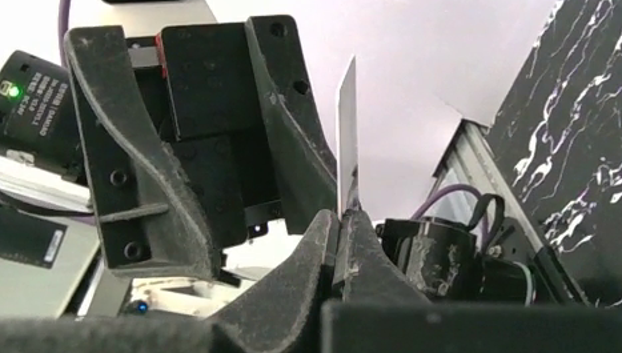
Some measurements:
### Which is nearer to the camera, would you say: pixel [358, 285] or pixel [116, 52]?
Pixel [358, 285].

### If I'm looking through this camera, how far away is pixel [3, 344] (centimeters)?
3.5 cm.

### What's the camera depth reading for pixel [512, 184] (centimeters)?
61.4 cm.

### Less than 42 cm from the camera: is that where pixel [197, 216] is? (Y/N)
Y.

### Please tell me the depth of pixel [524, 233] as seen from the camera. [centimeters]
55.2 cm.

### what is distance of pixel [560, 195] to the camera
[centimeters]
51.8 cm.

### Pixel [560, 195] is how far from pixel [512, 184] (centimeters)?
9.6 cm.

